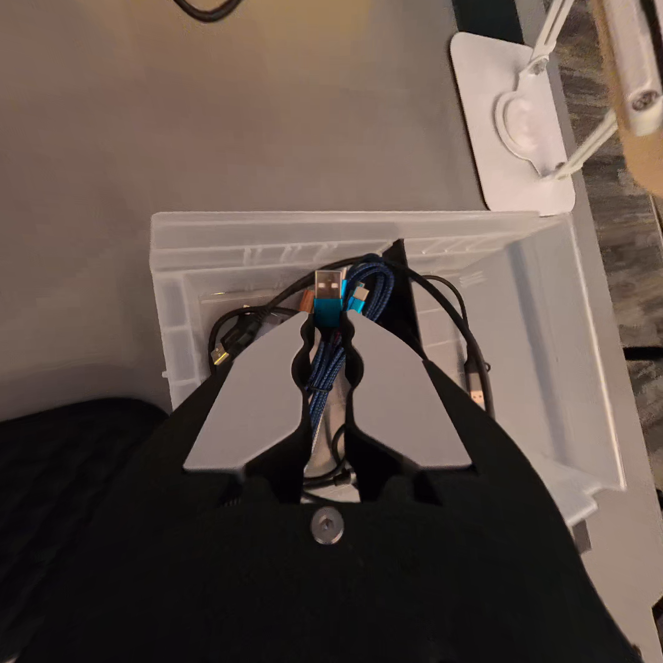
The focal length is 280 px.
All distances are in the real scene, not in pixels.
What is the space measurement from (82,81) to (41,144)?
0.186ft

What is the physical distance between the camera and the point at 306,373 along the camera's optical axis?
0.345 ft

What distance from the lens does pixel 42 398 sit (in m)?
0.179

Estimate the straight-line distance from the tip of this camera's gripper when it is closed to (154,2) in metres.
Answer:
0.300

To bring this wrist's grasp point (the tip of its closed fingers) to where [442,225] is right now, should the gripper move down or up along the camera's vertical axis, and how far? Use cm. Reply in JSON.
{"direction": "up", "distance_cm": 6.1}

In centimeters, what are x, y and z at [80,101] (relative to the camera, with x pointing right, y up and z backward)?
(-17.9, 16.5, -19.9)

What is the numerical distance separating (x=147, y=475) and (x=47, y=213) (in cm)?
22.5

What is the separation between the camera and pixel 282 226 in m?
0.139

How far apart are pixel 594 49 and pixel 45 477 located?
3.114 meters

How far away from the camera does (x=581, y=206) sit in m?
0.387

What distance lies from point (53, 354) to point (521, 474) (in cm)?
25.6

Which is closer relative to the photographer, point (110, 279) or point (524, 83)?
point (110, 279)

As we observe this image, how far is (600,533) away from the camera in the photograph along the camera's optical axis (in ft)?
1.132

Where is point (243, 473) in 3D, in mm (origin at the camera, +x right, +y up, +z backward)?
(-20, -32, -63)

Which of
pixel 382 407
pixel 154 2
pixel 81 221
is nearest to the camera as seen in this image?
pixel 382 407

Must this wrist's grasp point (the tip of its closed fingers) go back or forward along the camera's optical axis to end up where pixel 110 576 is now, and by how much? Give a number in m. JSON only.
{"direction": "back", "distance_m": 0.098}

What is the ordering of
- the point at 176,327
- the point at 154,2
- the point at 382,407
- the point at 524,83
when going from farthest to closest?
1. the point at 524,83
2. the point at 154,2
3. the point at 176,327
4. the point at 382,407

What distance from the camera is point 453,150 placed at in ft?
1.033

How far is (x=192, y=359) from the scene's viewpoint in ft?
0.547

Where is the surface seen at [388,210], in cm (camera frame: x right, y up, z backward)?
(5.8, 12.2, -28.0)

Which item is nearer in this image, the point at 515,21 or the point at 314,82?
the point at 314,82

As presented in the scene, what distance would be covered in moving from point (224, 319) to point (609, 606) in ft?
1.836

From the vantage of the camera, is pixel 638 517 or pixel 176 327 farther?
pixel 638 517

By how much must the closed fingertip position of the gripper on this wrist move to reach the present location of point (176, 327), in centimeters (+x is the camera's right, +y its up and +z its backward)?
(-9.0, -0.5, -1.9)

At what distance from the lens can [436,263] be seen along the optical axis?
256mm

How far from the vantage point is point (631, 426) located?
1.259 feet

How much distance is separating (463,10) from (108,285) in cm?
49.8
